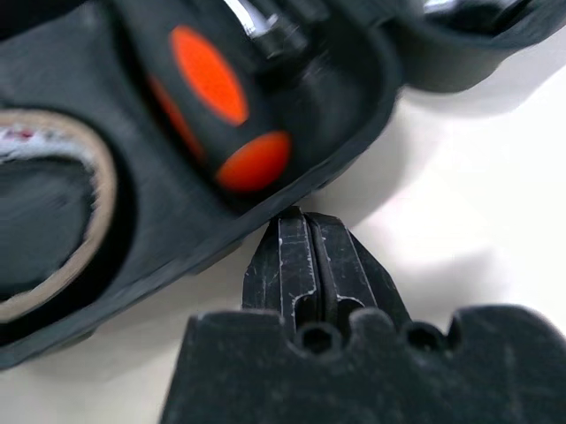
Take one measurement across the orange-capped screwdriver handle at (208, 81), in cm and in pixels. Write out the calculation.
Real size ≈ 2.5 cm
Endpoints: (164, 110), (235, 65)
Size in pixels = √((235 − 164)² + (110 − 65)²) = 84 px
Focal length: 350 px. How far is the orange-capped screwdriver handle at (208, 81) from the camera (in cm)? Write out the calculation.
Distance from the camera = focal length × real size ÷ size in pixels = 350 × 2.5 ÷ 84 = 10.4 cm
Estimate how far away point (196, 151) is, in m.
0.10
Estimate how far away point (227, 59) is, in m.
0.10
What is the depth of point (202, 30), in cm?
10.6
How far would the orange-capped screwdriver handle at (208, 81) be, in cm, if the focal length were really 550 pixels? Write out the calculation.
Distance from the camera = focal length × real size ÷ size in pixels = 550 × 2.5 ÷ 84 = 16.4 cm
